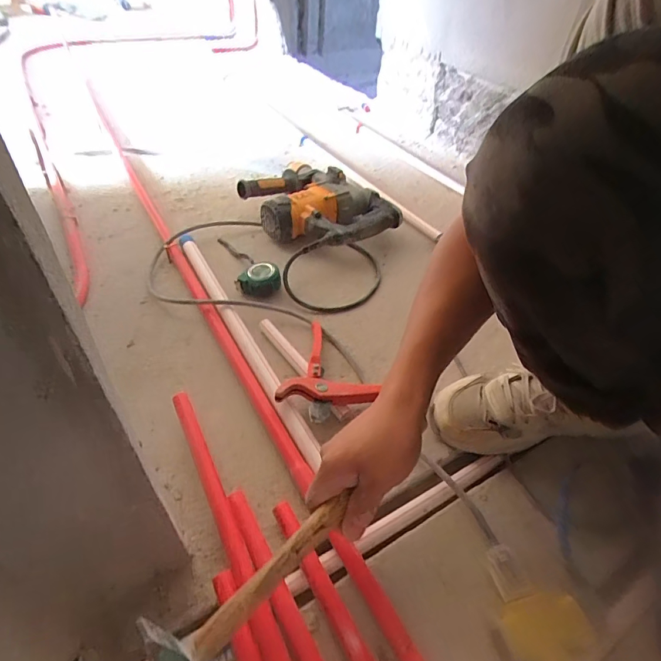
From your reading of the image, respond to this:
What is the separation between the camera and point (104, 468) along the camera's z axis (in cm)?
28.5

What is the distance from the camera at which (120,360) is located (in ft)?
2.06

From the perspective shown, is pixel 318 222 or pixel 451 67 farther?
pixel 451 67

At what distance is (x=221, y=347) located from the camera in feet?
2.14

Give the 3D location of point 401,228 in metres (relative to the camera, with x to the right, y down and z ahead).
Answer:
(0.146, -0.210, 0.879)

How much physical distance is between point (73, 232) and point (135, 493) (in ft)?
2.33

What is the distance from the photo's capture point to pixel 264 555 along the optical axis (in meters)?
0.42

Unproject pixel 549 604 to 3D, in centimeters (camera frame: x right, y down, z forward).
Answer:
(20.8, 26.1, 40.5)

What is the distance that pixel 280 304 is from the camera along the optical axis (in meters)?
0.71

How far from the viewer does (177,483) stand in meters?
0.50

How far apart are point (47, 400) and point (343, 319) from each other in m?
0.53

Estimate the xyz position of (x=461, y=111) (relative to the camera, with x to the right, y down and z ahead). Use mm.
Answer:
(368, -614, 1199)

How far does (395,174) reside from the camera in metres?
1.16

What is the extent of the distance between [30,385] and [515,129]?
0.28 m

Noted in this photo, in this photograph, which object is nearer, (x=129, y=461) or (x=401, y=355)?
(x=129, y=461)

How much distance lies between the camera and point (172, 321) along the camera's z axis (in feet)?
2.28

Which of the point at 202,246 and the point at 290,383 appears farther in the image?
the point at 202,246

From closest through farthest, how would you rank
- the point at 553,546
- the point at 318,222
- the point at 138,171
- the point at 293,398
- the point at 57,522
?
the point at 57,522
the point at 553,546
the point at 293,398
the point at 318,222
the point at 138,171

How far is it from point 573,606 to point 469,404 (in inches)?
8.97

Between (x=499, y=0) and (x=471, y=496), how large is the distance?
1.14 m

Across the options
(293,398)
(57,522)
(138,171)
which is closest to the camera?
(57,522)

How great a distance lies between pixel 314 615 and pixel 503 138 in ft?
1.43

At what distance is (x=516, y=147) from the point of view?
8.29 inches
